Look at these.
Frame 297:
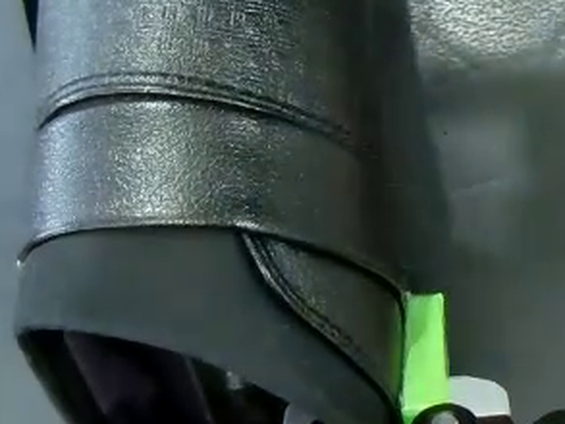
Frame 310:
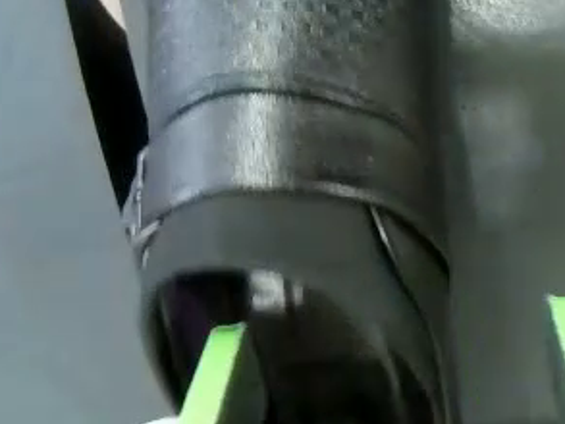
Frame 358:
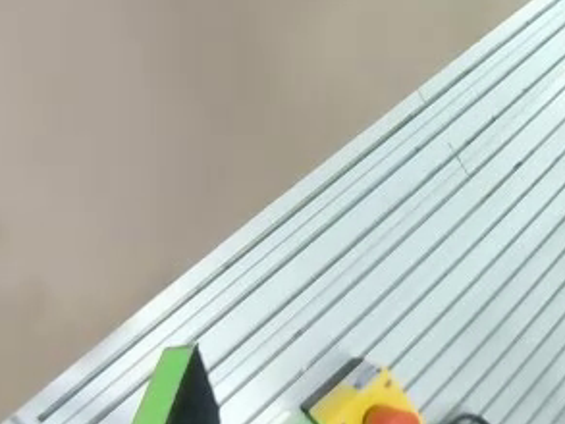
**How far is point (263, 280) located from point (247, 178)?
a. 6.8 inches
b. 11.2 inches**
a

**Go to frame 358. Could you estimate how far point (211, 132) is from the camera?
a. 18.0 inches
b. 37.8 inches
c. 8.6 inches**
a

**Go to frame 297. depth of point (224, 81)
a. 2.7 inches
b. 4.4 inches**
b

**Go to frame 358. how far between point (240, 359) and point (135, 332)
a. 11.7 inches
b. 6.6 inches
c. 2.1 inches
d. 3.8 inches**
d

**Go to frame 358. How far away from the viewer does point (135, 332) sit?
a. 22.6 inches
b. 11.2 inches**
a

